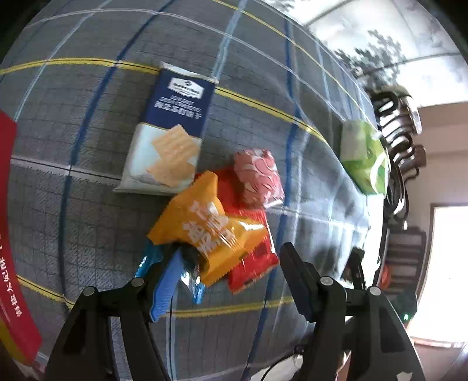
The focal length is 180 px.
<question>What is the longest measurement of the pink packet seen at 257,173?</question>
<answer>4.9 centimeters</answer>
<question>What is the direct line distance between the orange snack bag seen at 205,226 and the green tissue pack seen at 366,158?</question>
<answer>27.1 centimeters</answer>
